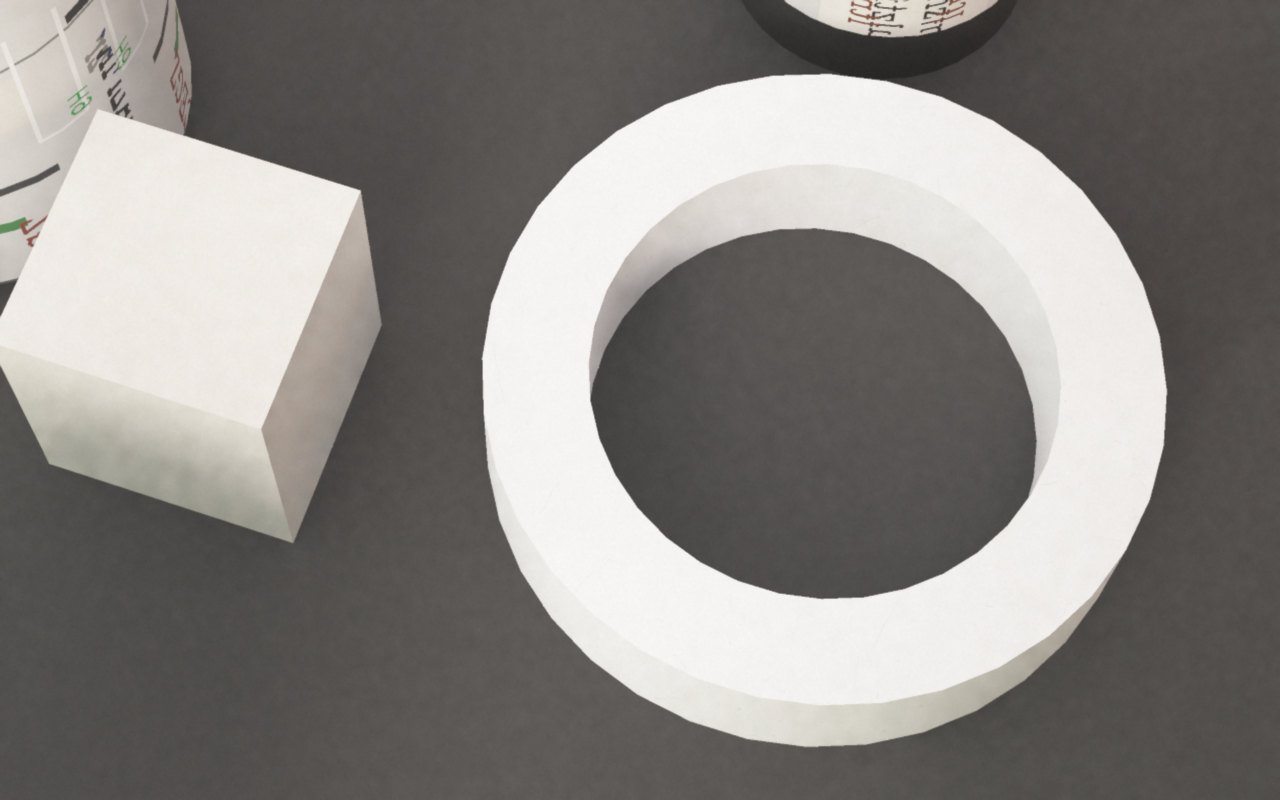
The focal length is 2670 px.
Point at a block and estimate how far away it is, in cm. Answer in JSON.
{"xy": [193, 324], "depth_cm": 40.1}
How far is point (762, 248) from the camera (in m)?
0.46
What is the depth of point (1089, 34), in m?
0.48
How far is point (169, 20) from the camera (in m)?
0.44
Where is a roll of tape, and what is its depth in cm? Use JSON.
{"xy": [905, 200], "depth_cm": 44.9}
